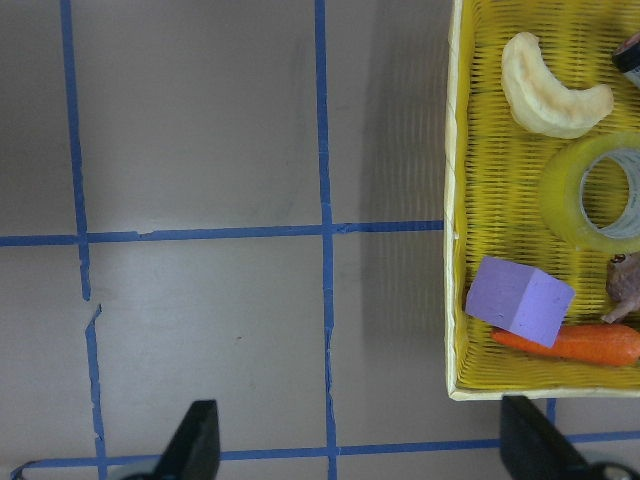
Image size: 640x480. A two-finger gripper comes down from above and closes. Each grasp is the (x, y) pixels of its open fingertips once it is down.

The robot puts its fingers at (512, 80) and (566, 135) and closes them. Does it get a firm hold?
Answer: No

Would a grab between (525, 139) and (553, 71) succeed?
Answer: Yes

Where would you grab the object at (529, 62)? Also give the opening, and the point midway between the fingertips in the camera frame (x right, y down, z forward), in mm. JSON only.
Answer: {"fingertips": [[519, 142], [560, 73]], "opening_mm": 74, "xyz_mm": [206, -127, 438]}

